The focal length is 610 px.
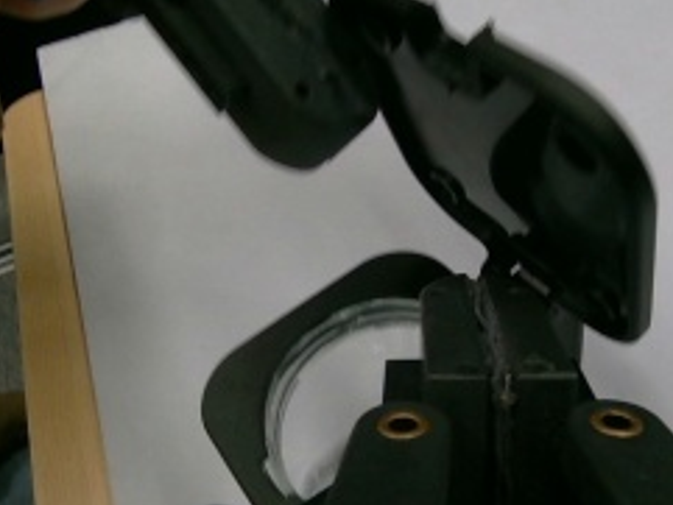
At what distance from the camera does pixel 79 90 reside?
408mm

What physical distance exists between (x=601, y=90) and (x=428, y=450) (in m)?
0.302

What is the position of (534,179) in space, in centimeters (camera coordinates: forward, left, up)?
(8.0, -2.7, 1.0)

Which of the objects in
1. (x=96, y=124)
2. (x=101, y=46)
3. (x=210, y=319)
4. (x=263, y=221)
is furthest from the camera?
(x=101, y=46)

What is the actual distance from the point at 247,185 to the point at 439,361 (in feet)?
0.837

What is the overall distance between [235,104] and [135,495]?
16.8cm

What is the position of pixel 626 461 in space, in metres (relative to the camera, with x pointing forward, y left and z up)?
(0.059, -0.030, -0.022)

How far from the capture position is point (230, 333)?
0.875 ft

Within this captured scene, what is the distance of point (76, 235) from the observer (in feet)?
1.062

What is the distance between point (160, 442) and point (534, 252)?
19.2 centimetres

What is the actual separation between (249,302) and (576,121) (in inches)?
8.74

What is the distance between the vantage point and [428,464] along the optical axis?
62mm

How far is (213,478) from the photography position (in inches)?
8.91

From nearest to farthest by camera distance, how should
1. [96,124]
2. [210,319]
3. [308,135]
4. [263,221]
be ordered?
[308,135] → [210,319] → [263,221] → [96,124]

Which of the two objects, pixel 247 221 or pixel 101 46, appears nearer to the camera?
pixel 247 221

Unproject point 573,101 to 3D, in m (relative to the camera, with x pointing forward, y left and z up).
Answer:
(0.066, -0.027, 0.017)

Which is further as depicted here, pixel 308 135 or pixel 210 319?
pixel 210 319

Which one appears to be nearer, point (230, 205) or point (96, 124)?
point (230, 205)

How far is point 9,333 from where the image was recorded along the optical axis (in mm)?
1144

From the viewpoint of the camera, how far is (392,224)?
28.6 cm

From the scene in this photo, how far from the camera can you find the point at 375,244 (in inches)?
11.07

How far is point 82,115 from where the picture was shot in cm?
39.0

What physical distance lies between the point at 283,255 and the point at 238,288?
0.084 feet
